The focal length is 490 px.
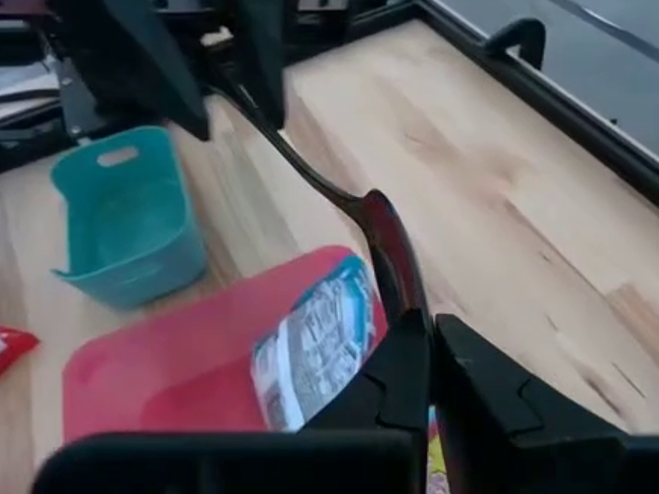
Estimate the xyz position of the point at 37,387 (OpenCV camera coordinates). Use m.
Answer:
(-0.210, 0.102, 0.381)

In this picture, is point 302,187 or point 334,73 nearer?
point 302,187

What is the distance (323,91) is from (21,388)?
1.280 ft

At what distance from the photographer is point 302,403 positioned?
0.27m

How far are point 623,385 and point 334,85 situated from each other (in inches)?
16.44

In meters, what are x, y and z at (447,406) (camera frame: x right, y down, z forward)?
(0.020, 0.027, 0.082)

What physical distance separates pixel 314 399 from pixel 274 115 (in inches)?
5.83

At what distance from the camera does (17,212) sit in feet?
1.68

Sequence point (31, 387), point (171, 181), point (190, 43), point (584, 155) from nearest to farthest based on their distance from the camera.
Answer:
point (190, 43) → point (31, 387) → point (584, 155) → point (171, 181)

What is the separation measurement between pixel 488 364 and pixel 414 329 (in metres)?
0.02

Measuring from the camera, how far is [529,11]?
7.327 ft

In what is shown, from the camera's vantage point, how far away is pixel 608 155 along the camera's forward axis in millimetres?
406

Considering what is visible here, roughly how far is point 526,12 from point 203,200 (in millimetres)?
2297

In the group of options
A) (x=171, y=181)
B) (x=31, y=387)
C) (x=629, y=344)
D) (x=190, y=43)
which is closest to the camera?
(x=190, y=43)

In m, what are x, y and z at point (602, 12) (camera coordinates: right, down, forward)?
(1.247, -1.074, 2.123)

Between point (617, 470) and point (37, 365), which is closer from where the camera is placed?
point (617, 470)

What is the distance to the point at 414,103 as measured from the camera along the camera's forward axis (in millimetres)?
512

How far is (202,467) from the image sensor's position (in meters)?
0.04

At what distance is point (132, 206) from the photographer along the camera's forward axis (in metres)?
0.48

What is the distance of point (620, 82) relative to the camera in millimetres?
1800

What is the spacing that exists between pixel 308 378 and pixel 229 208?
23.3cm

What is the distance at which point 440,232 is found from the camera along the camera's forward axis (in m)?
0.40

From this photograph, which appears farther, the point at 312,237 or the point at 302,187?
the point at 302,187
